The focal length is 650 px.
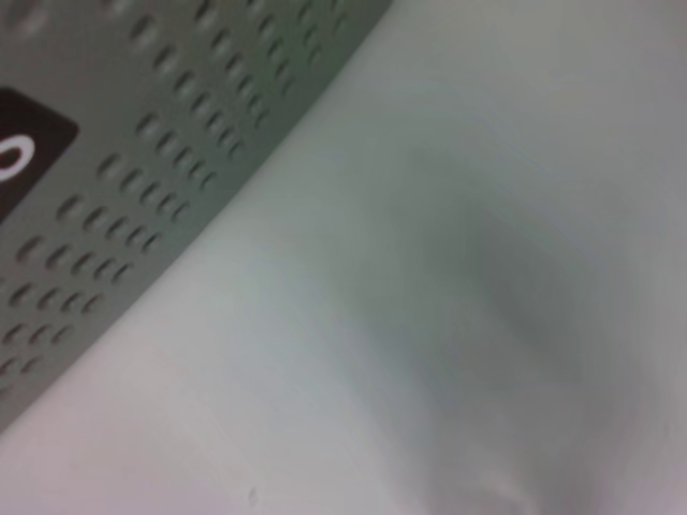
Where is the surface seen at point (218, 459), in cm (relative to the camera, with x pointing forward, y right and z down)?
(19.0, -3.4, 5.7)

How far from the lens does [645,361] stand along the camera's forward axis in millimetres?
183

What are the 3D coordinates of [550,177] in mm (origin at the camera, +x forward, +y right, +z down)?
(190, 62, -24)

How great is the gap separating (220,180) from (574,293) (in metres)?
0.103

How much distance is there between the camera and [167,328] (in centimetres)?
19.4

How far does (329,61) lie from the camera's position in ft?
0.577

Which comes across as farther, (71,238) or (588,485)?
(588,485)

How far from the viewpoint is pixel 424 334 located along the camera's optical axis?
188mm

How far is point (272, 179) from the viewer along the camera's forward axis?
195 millimetres

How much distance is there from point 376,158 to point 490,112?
36 mm

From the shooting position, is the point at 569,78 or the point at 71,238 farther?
the point at 569,78

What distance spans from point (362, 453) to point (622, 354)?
0.078 meters

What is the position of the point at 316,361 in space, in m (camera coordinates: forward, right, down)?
(0.190, -0.006, 0.029)

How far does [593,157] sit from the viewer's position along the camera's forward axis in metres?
0.189

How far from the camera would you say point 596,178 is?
0.619ft

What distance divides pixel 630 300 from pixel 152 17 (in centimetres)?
14.7

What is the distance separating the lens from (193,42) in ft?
0.370

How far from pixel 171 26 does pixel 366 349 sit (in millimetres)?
111

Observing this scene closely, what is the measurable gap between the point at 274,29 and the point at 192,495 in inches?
5.15

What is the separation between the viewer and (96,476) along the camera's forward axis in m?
0.192
